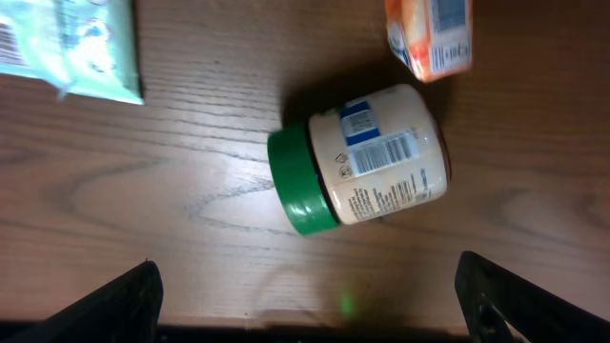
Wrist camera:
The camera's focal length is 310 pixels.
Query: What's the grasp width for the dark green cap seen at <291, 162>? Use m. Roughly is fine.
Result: About 0.02 m, judging by the image.
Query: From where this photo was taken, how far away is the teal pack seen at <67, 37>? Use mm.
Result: Its depth is about 153 mm.
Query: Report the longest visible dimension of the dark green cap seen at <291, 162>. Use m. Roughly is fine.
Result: Approximately 0.05 m.
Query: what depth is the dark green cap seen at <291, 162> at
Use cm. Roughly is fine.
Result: Estimated at 15 cm.
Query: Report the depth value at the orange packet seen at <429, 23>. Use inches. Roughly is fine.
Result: Its depth is about 5 in.
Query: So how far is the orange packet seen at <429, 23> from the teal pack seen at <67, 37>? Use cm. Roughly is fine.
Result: The distance is about 17 cm.
